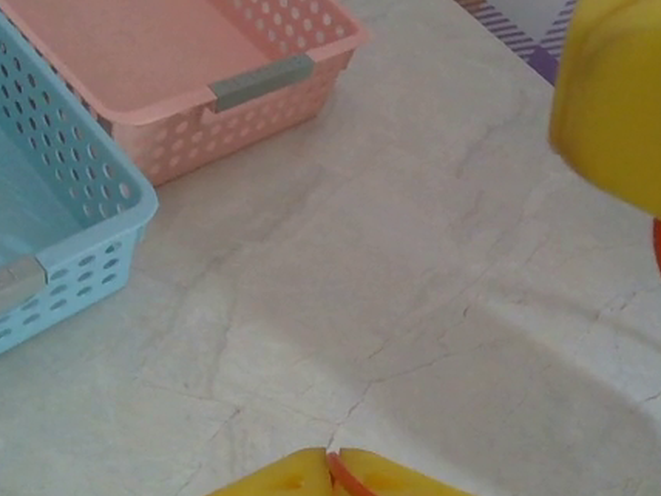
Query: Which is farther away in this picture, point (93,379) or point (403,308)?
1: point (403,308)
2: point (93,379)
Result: 1
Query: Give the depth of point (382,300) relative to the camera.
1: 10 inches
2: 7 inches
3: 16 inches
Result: 3
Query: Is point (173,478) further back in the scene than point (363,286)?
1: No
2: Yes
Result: 1
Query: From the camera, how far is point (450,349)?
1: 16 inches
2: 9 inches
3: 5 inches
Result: 1
